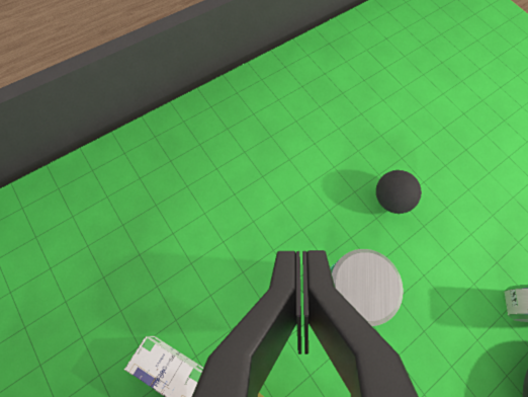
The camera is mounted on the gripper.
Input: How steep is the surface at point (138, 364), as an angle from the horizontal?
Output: 0°
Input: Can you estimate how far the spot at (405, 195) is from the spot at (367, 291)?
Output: 6 inches
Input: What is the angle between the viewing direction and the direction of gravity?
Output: 19°
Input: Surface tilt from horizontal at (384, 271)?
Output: 0°
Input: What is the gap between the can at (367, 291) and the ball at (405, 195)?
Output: 3 inches
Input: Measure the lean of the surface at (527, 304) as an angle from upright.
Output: 26°
